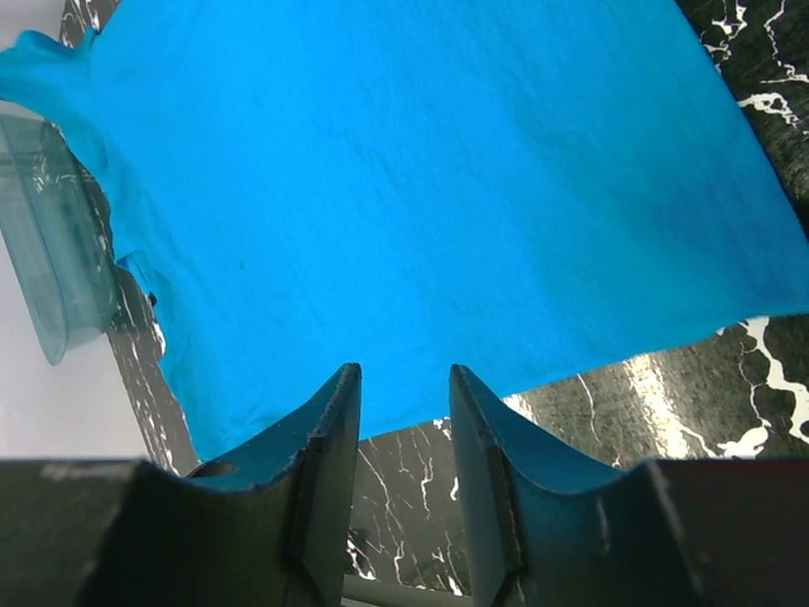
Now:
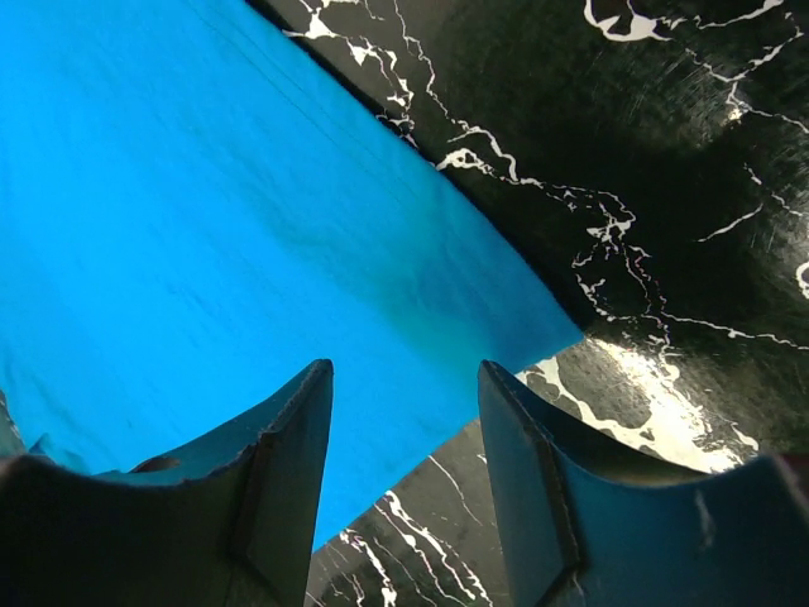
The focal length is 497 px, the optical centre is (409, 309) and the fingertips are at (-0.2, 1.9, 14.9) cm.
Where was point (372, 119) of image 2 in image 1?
[695, 42]
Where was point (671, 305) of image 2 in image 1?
out of view
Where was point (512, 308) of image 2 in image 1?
[770, 260]
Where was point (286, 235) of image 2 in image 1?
[530, 130]
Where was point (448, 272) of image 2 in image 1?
[708, 209]
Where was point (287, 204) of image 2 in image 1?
[544, 101]
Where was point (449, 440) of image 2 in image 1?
[609, 364]
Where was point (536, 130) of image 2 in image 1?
out of view
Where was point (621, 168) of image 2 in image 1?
out of view
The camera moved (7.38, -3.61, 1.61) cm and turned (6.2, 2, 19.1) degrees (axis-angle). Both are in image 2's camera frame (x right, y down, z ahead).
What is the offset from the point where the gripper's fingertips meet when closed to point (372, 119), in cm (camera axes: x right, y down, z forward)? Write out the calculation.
Match in image 1: (695, 42)
Lens distortion: small
Without the rotation = (695, 42) rotated by (-6.2, -2, -19.1) degrees = (571, 42)
Parallax in x = 571 − 372 = 199 px
Pixels from centre = 571 − 409 = 162 px
Depth = (focal length × move right − pixels from centre × move ahead) ÷ parallax = (497 × 7.38 − 162 × 1.61) ÷ 199 = (3667.86 − 260.82) ÷ 199 = 3407.04 ÷ 199 = 17.1 cm
Right of the camera = (x − centre x) × depth ÷ focal length = (372 − 409) × 17.1 ÷ 497 = -1.3 cm
Down from the camera = (y − centre y) × depth ÷ focal length = (119 − 309) × 17.1 ÷ 497 = -6.5 cm
Offset = (right, down, depth) − fingertips = (-1.3, -6.5, 17.1) − (-0.2, 1.9, 14.9) = (-1.1, -8.4, 2.2) cm
Between the fingers? no
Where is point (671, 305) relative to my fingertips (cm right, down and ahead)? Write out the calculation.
Match in image 1: out of view, so can't triangulate
Depth ≈ 13.9 cm
Right of the camera = (x − centre x) × depth ÷ focal length = (671 − 409) × 13.9 ÷ 497 = 7.3 cm
Down from the camera = (y − centre y) × depth ÷ focal length = (305 − 309) × 13.9 ÷ 497 = -0.1 cm
Offset = (right, down, depth) − fingertips = (7.3, -0.1, 13.9) − (-0.2, 1.9, 14.9) = (7.5, -2.0, -1.0) cm
Between the fingers? no
